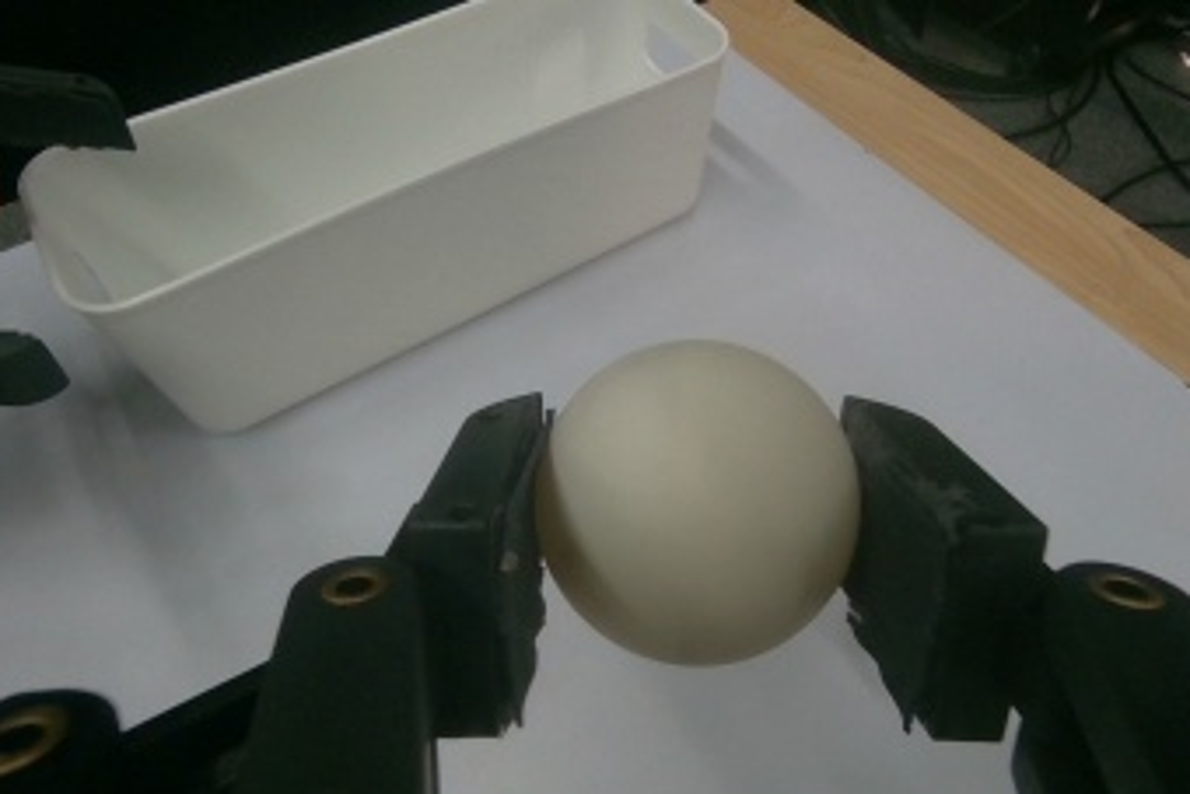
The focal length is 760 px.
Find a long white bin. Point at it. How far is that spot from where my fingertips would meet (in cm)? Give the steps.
Where the fingertips would meet: pixel (674, 462), depth ≈ 11.2 cm
Long white bin: pixel (225, 232), depth ≈ 34.8 cm
Ahead = object depth − fingertip depth = 34.8 − 11.2 = 23.6 cm
Right of the fingertips ≈ -18.8 cm
Down from the fingertips ≈ -9.2 cm
Total distance = √(ahead² + right² + down²) = √(23.6² + (-18.8)² + (-9.2)²) = 31.5 cm
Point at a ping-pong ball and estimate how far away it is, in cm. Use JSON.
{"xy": [701, 501], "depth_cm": 7.2}
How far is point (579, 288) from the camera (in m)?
0.375
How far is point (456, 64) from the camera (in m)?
0.356
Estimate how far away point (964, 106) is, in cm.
144.3
